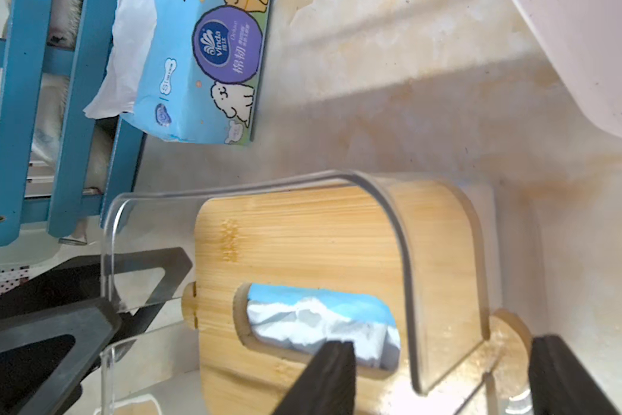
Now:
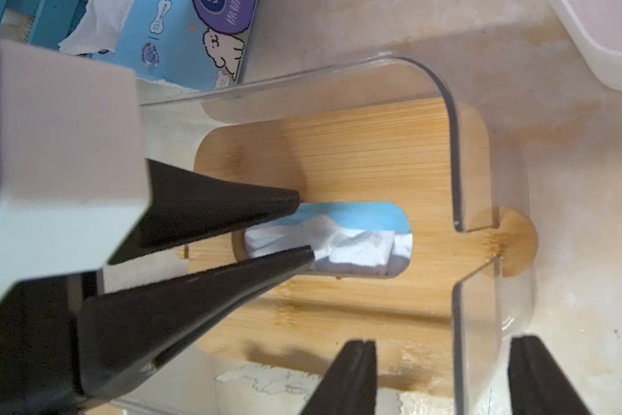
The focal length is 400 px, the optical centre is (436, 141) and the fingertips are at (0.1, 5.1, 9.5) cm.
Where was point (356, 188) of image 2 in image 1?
[342, 276]
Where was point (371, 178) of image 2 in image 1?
[355, 268]
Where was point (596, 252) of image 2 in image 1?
out of view
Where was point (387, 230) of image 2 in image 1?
[377, 321]
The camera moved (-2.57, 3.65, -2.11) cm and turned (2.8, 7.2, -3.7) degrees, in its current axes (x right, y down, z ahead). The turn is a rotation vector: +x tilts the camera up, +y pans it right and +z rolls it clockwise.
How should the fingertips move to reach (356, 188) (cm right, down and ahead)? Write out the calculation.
In image 1: (342, 276)
Lens distortion: small
Corrected for the turn = (342, 276) rotated by (-2.8, -7.2, 3.7) degrees = (275, 296)
Parallax in y = 296 - 188 = 108 px
Pixels from centre = 296 - 141 = 155 px
Depth = (focal length * move down - pixels from centre * move ahead) / parallax = (400 * 3.65 - 155 * (-2.11)) / 108 = (1460 - (-327.05)) / 108 = 1787.05 / 108 = 16.5 cm
Right of the camera: about -3.3 cm
Down from the camera: about 1.8 cm
From the fingertips = (right, down, depth) - fingertips = (-3.3, 1.8, 16.5) - (0.1, 5.1, 9.5) = (-3.4, -3.3, 7.0) cm
Between the fingers? no
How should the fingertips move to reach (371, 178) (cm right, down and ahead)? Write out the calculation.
In image 1: (355, 268)
Lens distortion: small
Corrected for the turn = (355, 268) rotated by (-2.8, -7.2, 3.7) degrees = (290, 287)
Parallax in y = 287 - 178 = 109 px
Pixels from centre = 287 - 141 = 146 px
Depth = (focal length * move down - pixels from centre * move ahead) / parallax = (400 * 3.65 - 146 * (-2.11)) / 109 = (1460 - (-308.06)) / 109 = 1768.06 / 109 = 16.2 cm
Right of the camera = (x - centre x) * depth / focal length = (371 - 436) * 16.2 / 400 = -2.6 cm
Down from the camera = (y - centre y) * depth / focal length = (178 - 141) * 16.2 / 400 = 1.5 cm
From the fingertips = (right, down, depth) - fingertips = (-2.6, 1.5, 16.2) - (0.1, 5.1, 9.5) = (-2.7, -3.6, 6.7) cm
Between the fingers? no
